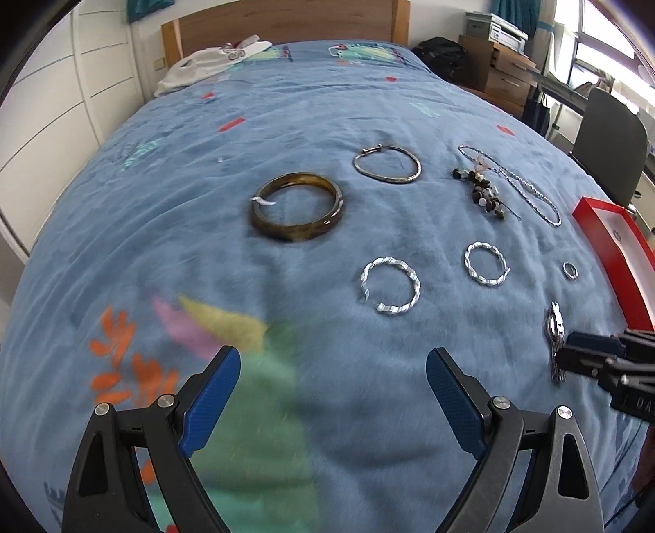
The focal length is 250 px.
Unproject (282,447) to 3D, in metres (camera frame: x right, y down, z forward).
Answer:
(-0.025, 0.086, 0.106)

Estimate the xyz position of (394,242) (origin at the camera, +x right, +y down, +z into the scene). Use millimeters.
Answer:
(45, -27, 179)

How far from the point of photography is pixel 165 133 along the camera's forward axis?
345mm

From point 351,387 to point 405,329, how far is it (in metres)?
0.047

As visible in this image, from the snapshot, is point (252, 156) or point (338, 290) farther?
point (252, 156)

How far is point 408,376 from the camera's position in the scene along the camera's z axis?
129 millimetres

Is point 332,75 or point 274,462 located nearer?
point 274,462

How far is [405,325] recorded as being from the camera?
5.75 inches

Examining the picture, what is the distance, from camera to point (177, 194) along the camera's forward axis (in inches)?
8.26

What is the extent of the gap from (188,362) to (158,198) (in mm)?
185

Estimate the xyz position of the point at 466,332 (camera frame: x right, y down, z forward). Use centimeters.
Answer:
(8.5, 3.4, 14.3)

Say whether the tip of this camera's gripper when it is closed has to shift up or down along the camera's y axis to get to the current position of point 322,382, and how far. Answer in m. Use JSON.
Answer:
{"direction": "down", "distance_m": 0.020}

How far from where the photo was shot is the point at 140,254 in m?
0.170

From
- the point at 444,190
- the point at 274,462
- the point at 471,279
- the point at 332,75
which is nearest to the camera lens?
the point at 274,462

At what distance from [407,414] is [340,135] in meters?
0.295

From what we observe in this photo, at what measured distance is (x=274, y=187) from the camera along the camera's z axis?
207mm

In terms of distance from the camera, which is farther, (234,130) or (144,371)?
(234,130)

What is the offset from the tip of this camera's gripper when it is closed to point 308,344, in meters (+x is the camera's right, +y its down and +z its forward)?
(-0.014, 0.002, 0.008)

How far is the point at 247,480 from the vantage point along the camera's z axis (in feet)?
0.309

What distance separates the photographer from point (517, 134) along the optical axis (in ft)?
1.269

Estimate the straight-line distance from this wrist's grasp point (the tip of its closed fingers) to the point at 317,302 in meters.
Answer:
0.032

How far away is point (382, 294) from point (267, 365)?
8.2 centimetres

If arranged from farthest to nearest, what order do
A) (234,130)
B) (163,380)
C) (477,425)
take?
(234,130)
(163,380)
(477,425)

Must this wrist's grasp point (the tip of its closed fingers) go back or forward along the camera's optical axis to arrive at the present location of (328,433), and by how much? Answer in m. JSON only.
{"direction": "back", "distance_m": 0.018}

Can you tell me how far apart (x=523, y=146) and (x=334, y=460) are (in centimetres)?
56.6

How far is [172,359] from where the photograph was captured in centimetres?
12.9

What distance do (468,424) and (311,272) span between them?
126mm
